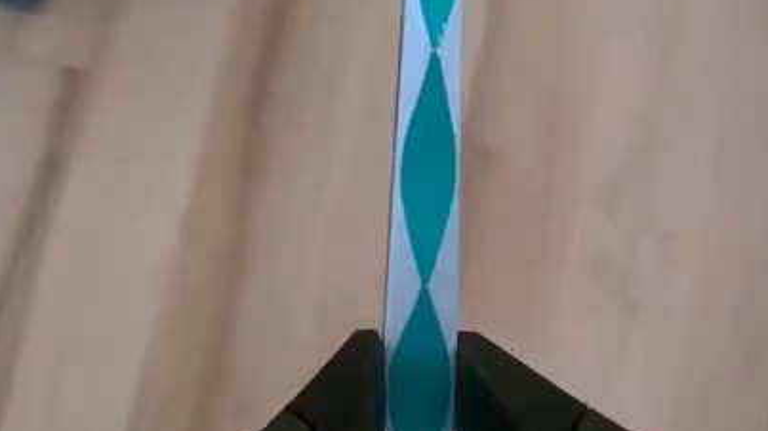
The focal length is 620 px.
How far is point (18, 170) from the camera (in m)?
0.22
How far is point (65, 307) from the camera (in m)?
0.21
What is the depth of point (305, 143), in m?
0.22
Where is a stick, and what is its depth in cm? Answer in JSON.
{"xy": [429, 100], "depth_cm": 10.1}
